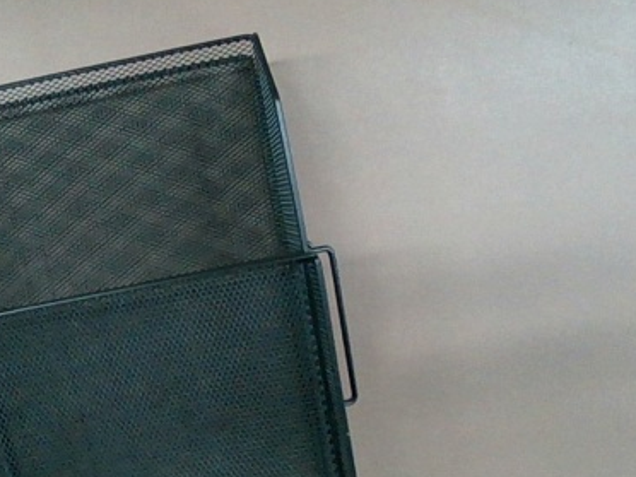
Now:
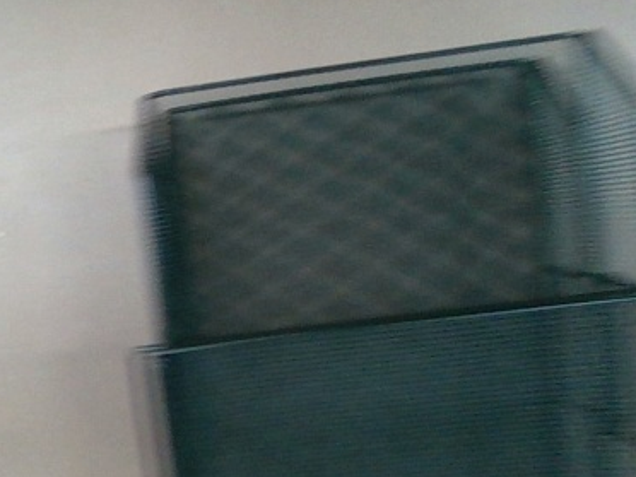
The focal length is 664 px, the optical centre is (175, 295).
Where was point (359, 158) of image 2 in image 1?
[105, 152]
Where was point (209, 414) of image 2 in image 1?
out of view
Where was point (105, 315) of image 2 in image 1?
out of view
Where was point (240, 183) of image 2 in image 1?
[2, 183]
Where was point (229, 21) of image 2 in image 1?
out of view
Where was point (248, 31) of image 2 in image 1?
out of view
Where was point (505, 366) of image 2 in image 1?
[252, 330]
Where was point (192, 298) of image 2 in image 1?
out of view
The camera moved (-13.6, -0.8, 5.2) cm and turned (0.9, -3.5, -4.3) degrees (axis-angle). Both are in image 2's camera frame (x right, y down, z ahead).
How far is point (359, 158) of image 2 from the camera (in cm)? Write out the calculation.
Same point in image 1: (105, 152)
Lens distortion: small
With the camera's turn undone = (105, 152) rotated by (-0.9, 3.5, 4.3) degrees = (156, 160)
Shift in x = 156 − 359 = -203 px
Pixels from centre = 156 − 175 = -19 px
Depth = (focal length × move right − pixels from centre × move ahead) ÷ shift = (664 × (-13.6) − (-19) × 5.2) ÷ (-203) = (-9030.4 − (-98.8)) ÷ (-203) = -8931.6 ÷ (-203) = 44.0 cm
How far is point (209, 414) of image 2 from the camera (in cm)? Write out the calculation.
Same point in image 1: out of view, so can't triangulate
Depth ≈ 46.1 cm
